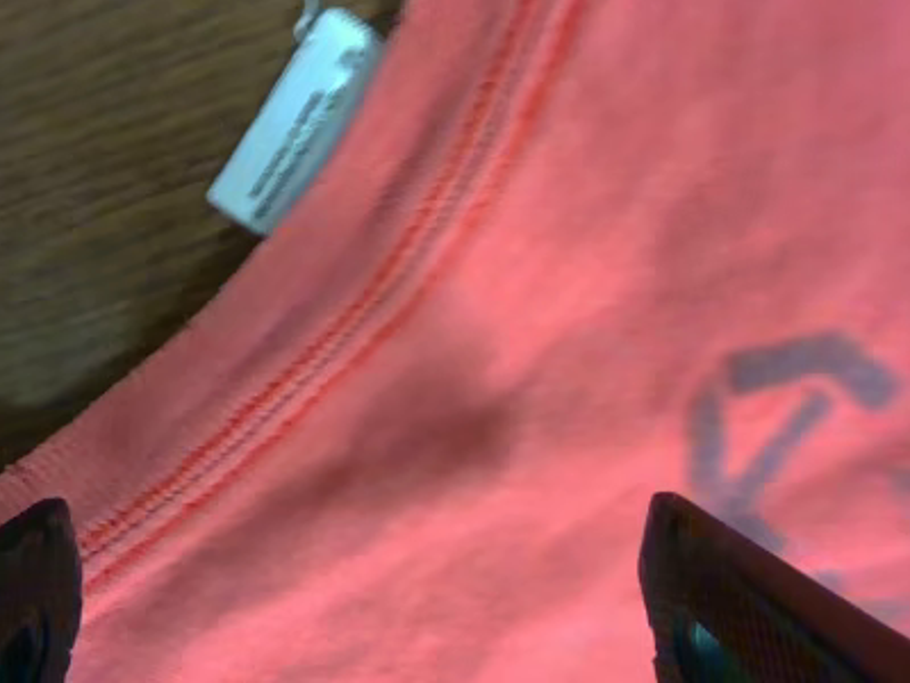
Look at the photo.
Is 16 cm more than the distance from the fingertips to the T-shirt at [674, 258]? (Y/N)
Y
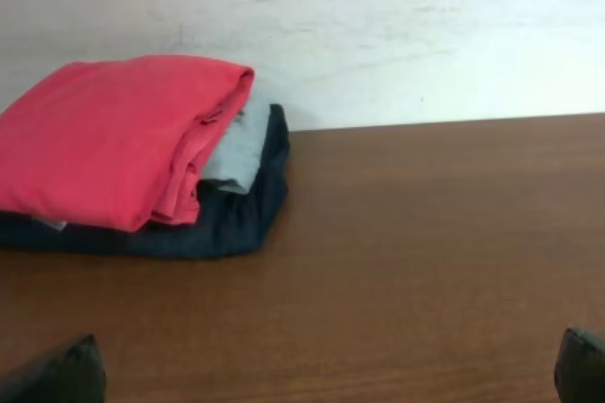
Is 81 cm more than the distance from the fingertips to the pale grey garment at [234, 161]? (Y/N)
Y
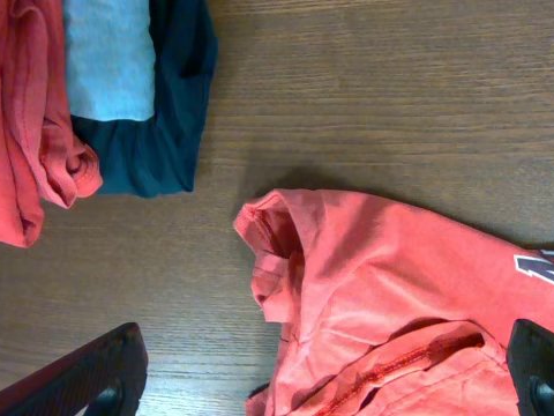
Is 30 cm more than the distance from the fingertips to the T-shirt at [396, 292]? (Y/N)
Y
